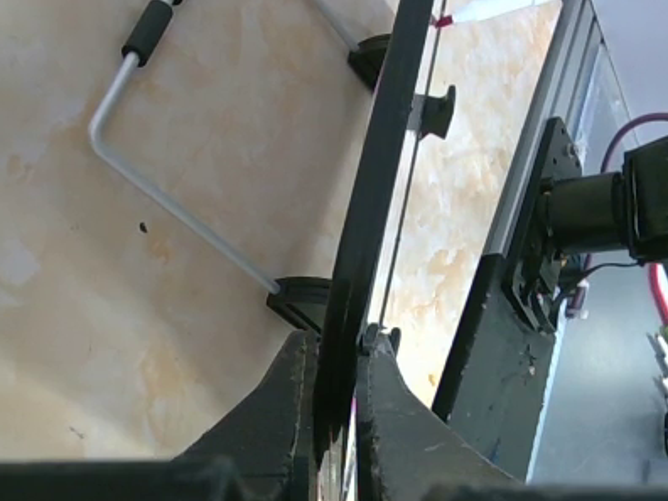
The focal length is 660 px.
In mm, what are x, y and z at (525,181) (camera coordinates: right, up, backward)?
(153, 55, -529)

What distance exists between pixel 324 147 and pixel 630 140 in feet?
2.041

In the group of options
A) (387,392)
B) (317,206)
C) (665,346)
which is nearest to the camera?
(387,392)

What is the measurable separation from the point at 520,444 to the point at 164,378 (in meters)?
0.323

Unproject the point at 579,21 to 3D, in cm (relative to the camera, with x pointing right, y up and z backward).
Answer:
(25.6, 23.9, -69.0)

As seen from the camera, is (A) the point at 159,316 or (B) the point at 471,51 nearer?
(A) the point at 159,316

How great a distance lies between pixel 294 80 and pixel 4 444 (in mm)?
206

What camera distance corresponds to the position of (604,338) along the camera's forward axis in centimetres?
66.1

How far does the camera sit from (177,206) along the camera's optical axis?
0.260m

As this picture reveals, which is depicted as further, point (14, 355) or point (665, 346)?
point (665, 346)

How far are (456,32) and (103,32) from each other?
0.293 m

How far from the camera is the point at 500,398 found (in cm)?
46.4

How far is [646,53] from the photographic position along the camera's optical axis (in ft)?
2.508

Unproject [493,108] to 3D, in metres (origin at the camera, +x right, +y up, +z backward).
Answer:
(0.123, 0.109, -0.509)

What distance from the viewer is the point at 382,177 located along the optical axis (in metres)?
0.112

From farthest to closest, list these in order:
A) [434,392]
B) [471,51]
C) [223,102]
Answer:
[471,51] > [434,392] > [223,102]

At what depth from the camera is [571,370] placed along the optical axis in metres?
0.580

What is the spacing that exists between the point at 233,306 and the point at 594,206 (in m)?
0.332

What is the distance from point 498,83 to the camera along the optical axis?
51.9 cm

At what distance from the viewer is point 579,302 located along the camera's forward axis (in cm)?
59.8

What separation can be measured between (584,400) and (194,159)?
47.1 centimetres

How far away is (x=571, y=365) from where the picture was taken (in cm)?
58.1

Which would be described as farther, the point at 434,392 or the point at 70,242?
the point at 434,392
